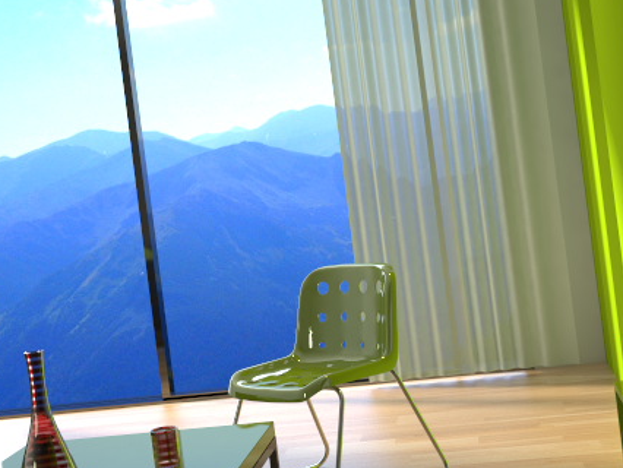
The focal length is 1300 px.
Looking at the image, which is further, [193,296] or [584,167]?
[193,296]

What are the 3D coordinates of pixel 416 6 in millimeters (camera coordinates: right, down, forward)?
(510, -1112, 6336)

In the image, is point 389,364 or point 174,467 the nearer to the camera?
point 174,467

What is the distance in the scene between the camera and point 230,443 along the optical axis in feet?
12.5

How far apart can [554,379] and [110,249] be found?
7.41m

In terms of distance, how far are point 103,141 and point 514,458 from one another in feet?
28.7

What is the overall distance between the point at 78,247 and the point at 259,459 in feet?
30.4

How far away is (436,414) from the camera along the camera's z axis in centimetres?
565

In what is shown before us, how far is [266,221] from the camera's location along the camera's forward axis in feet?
42.3

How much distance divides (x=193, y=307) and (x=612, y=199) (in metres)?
7.85

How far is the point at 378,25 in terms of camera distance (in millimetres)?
6351

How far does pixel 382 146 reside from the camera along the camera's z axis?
6421 millimetres

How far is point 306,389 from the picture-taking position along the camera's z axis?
4197 millimetres

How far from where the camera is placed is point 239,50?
504 inches

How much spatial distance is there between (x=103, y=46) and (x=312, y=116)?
7.21 feet

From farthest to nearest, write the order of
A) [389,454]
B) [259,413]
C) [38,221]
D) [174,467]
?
[38,221] > [259,413] > [389,454] > [174,467]

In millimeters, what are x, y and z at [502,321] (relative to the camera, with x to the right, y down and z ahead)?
(921, 419, 6369)

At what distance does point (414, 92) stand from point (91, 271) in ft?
23.2

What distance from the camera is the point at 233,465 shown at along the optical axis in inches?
138

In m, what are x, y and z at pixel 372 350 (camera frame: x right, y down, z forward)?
(0.21, 0.40, 4.54)

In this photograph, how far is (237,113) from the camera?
1284 centimetres

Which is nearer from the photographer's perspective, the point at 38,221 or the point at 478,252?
the point at 478,252

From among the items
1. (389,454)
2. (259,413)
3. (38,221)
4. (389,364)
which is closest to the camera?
(389,364)
